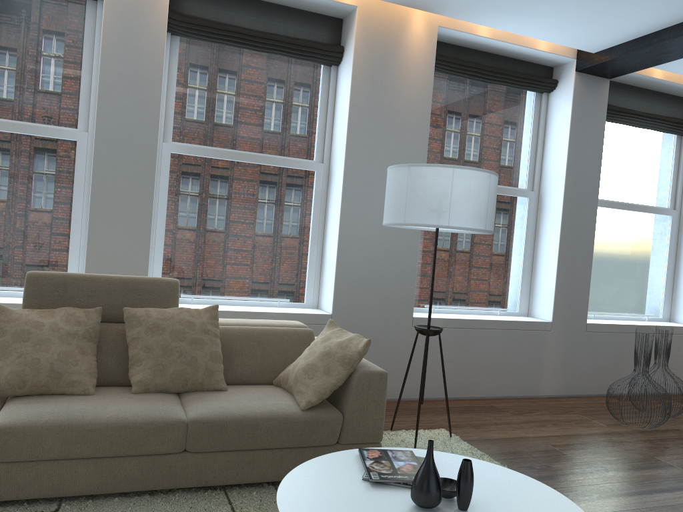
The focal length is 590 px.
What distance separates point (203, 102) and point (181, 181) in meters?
0.62

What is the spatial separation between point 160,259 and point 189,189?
0.56m

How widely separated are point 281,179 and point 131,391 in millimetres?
2180

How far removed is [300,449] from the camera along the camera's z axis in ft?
9.53

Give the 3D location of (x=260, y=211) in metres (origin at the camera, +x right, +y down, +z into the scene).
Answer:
(-0.63, -0.34, 4.59)

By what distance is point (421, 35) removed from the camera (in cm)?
464

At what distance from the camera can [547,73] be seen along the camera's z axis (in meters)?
5.44

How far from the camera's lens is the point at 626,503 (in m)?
3.07

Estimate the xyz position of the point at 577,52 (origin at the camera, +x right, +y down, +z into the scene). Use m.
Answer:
(2.07, -1.79, 5.18)

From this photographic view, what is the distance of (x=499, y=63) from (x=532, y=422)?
3064 millimetres

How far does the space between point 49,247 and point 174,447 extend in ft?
6.89

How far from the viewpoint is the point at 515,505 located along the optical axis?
1.97 m

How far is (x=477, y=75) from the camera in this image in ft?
16.8

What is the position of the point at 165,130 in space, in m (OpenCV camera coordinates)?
(-1.29, -0.92, 4.34)

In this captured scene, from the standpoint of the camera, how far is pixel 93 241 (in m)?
3.86

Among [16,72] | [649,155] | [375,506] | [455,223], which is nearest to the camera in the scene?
[375,506]

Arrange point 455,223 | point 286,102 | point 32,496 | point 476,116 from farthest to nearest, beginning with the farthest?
1. point 476,116
2. point 286,102
3. point 455,223
4. point 32,496

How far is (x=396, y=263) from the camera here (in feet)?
15.3

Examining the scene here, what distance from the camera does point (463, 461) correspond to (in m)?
1.90

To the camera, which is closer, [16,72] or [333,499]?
[333,499]

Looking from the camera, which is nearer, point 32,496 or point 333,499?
point 333,499

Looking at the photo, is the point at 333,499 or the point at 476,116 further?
the point at 476,116

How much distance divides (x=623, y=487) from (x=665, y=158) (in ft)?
13.4
